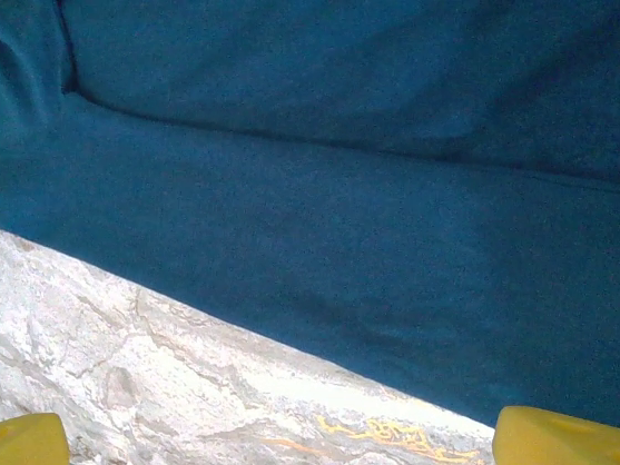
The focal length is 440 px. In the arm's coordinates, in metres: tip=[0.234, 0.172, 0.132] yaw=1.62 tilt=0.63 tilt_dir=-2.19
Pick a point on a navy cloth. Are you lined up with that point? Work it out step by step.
Navy cloth: at (88, 127)
Going straight down, the gripper lands at: (408, 330)
Gap right in the picture ≈ -0.196 m
Gap up in the picture ≈ 0.115 m
Picture right, in the arm's axes = (cos(yaw), sin(yaw)) = (cos(1.62), sin(1.62)) = (-0.049, 0.999)
Picture up, in the arm's axes = (-sin(yaw), cos(yaw)) = (-0.999, -0.049)
Move = gap right * picture right + gap up * picture up = -0.196 * (-0.049, 0.999) + 0.115 * (-0.999, -0.049) = (-0.105, -0.201) m
Goal = tip + move = (0.234, 0.172) + (-0.105, -0.201) = (0.129, -0.029) m
Distance to move = sqrt((-0.105)^2 + (-0.201)^2) = 0.227 m
Lined up (within 0.02 m)? 0.227 >= 0.02, so no
